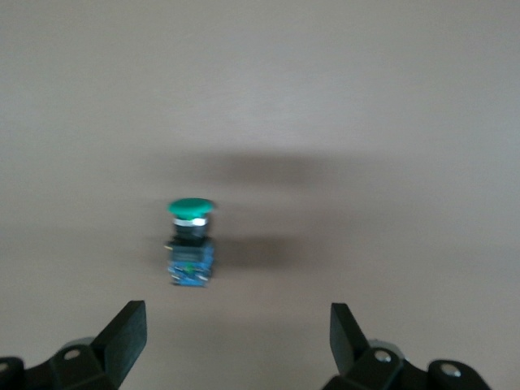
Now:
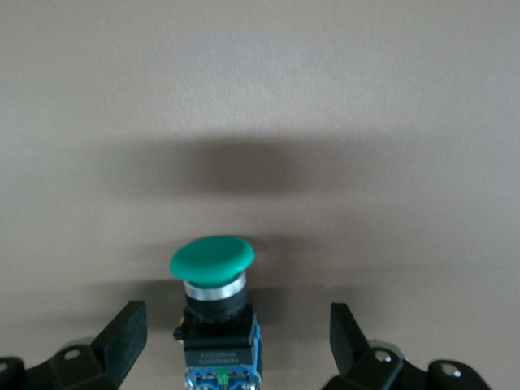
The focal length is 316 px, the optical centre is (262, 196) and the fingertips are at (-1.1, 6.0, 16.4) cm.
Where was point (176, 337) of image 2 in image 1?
[165, 245]
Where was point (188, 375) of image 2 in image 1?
[170, 266]
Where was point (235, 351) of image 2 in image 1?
[197, 255]
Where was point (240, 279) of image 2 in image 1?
[206, 219]
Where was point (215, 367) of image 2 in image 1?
[186, 262]
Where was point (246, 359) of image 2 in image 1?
[203, 260]
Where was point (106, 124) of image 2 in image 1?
[144, 136]
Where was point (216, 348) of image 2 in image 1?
[187, 252]
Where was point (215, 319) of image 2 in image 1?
[189, 237]
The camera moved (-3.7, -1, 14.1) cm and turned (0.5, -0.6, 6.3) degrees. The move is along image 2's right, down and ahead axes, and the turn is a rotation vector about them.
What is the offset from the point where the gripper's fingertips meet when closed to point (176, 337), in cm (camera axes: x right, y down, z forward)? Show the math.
Match in image 1: (165, 245)
Lens distortion: small
Corrected for the turn = (165, 245) rotated by (-0.5, 0.6, -6.3) degrees = (175, 258)
Shift in y = 258 - 337 = -79 px
Pixels from centre = 258 - 196 = 62 px
Depth = (focal length × move down - pixels from centre × move ahead) / shift = (316 × (-1) - 62 × 14.1) / (-79) = (-316 - 874.2) / (-79) = -1190.2 / (-79) = 15.1 cm
Right of the camera = (x - centre x) × depth / focal length = (176 - 262) × 15.1 / 316 = -4.1 cm
Down from the camera = (y - centre y) × depth / focal length = (337 - 196) × 15.1 / 316 = 6.7 cm
From the fingertips = (right, down, depth) - fingertips = (-4.1, 6.7, 15.1) - (-1.1, 6.0, 16.4) = (-3.0, 0.7, -1.3) cm
Would closing now pinch that exact spot? maybe
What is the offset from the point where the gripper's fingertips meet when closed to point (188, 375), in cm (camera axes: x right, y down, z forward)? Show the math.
Match in image 1: (170, 266)
Lens distortion: small
Corrected for the turn = (170, 266) rotated by (-0.5, 0.6, -6.3) degrees = (182, 278)
Shift in y = 278 - 375 = -97 px
Pixels from centre = 278 - 196 = 82 px
Depth = (focal length × move down - pixels from centre × move ahead) / shift = (316 × (-1) - 82 × 14.1) / (-97) = (-316 - 1156.2) / (-97) = -1472.2 / (-97) = 15.2 cm
Right of the camera = (x - centre x) × depth / focal length = (188 - 262) × 15.2 / 316 = -3.6 cm
Down from the camera = (y - centre y) × depth / focal length = (375 - 196) × 15.2 / 316 = 8.6 cm
From the fingertips = (right, down, depth) - fingertips = (-3.6, 8.6, 15.2) - (-1.1, 6.0, 16.4) = (-2.5, 2.6, -1.2) cm
Would closing now pinch that exact spot? no
